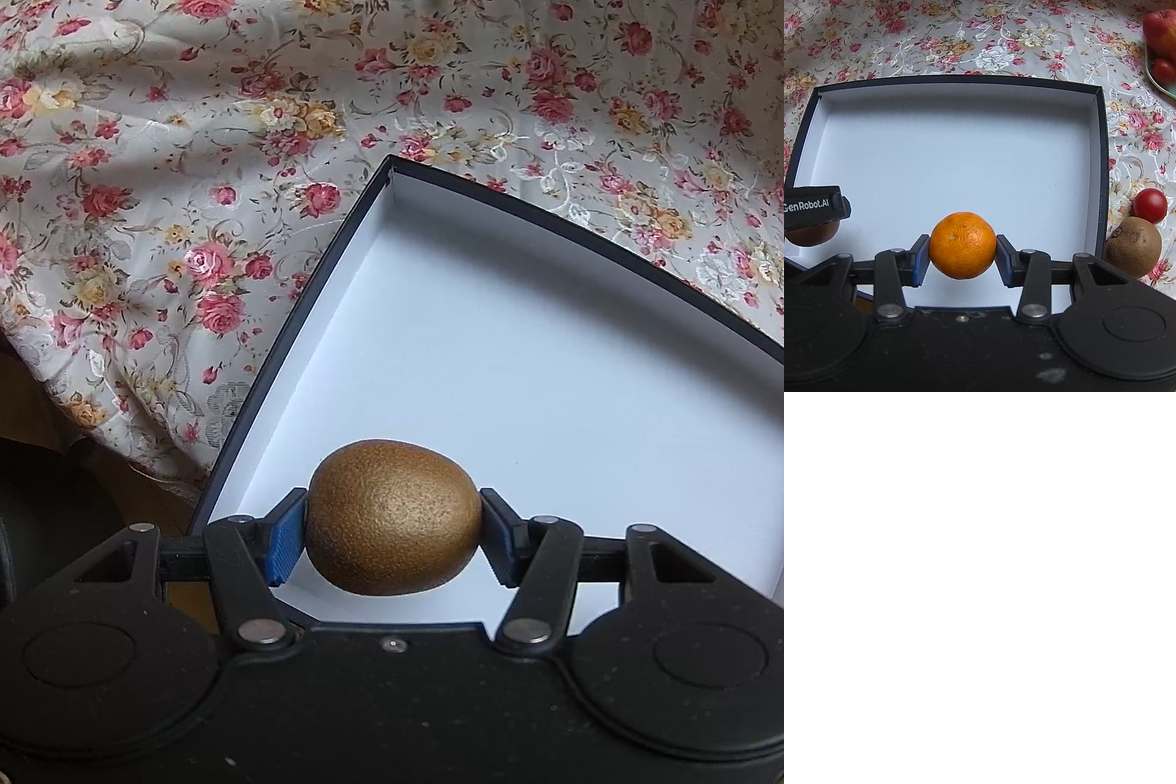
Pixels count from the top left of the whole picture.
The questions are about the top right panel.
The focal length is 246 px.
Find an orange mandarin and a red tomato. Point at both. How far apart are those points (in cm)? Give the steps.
Orange mandarin: at (963, 249), depth ≈ 10.8 cm
Red tomato: at (1151, 205), depth ≈ 16.6 cm
Gap in the image plane ≈ 16.2 cm
Depth gap = 16.6 - 10.8 = 5.8 cm
Total distance = √(gap in the image plane² + depth gap²) = √(16.2² + 5.8²) = 17.2 cm
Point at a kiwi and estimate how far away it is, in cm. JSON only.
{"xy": [812, 235], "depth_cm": 16.2}
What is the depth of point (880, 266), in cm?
7.9
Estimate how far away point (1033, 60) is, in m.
0.249
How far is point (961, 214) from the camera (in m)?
0.122
